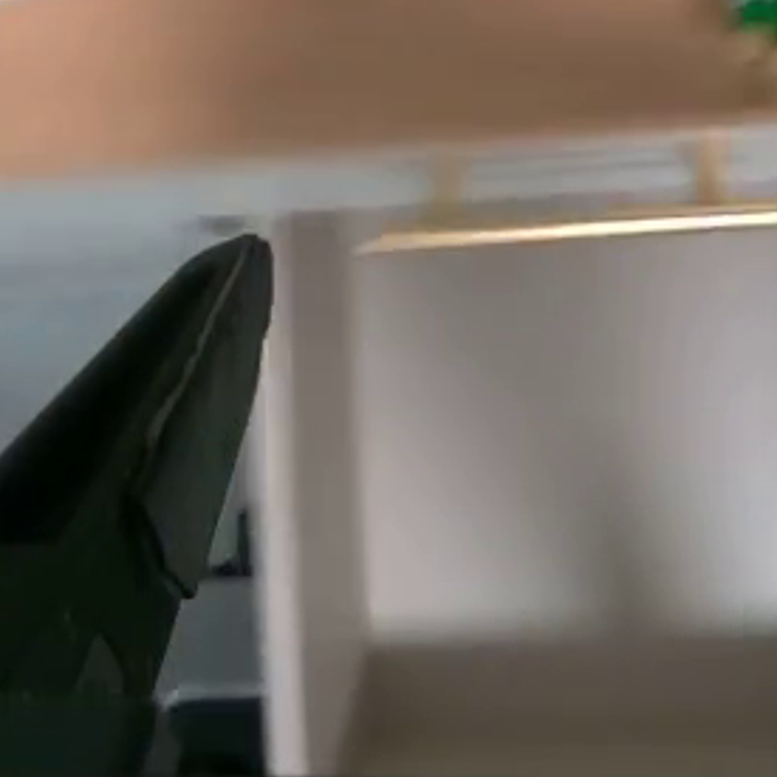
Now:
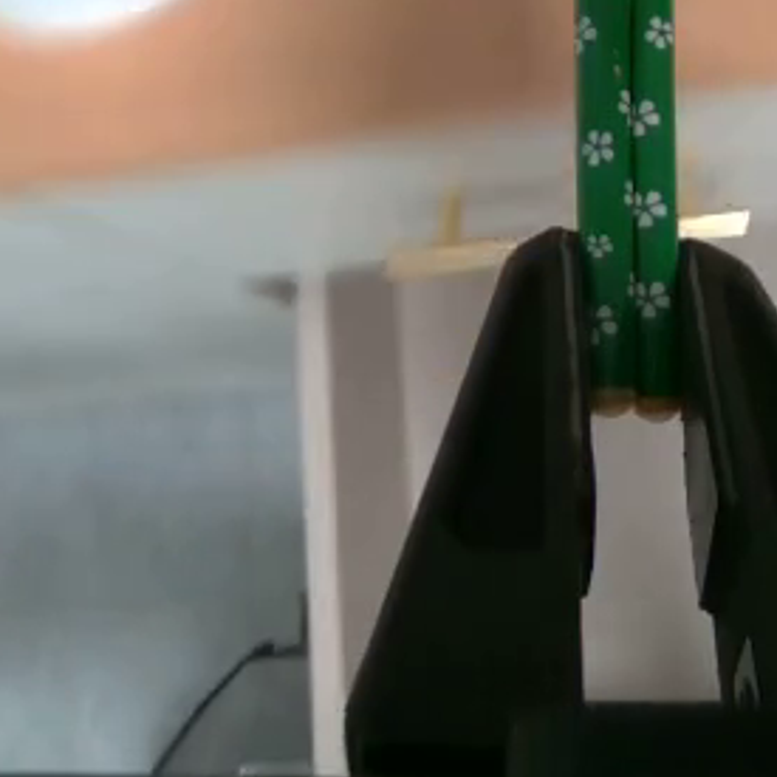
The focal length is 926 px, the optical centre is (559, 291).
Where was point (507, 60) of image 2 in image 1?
[567, 66]
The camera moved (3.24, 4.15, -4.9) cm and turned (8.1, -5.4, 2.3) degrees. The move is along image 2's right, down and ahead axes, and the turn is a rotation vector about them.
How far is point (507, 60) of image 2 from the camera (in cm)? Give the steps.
Same point in image 1: (567, 66)
Lens distortion: small
Corrected for the turn = (567, 66) rotated by (-8.1, 5.4, -2.3) degrees = (647, 198)
Disparity in x = 647 - 507 = 140 px
Pixels from centre = 647 - 559 = 88 px
Depth = (focal length * move right - pixels from centre * move ahead) / disparity = (926 * 3.24 - 88 * (-4.9)) / 140 = (3000.24 - (-431.2)) / 140 = 3431.44 / 140 = 24.5 cm
